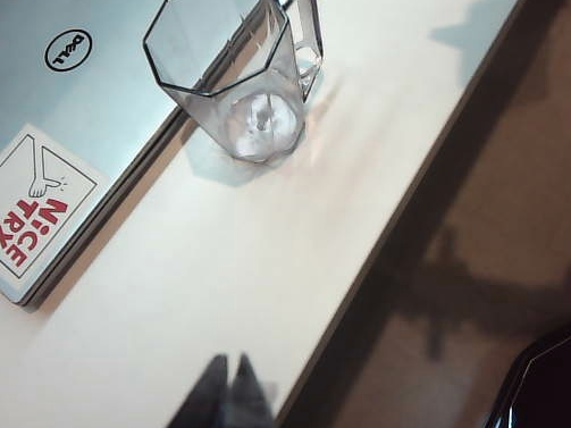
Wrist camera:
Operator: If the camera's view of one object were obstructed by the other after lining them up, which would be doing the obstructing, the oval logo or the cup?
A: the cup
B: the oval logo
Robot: A
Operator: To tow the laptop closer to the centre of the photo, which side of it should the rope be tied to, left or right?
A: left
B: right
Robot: B
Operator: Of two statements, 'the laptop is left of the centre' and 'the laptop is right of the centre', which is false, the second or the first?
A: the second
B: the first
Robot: A
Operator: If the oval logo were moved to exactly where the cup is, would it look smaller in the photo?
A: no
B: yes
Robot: A
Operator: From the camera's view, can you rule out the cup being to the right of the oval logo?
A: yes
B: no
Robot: B
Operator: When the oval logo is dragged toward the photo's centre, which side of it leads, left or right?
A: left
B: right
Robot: B
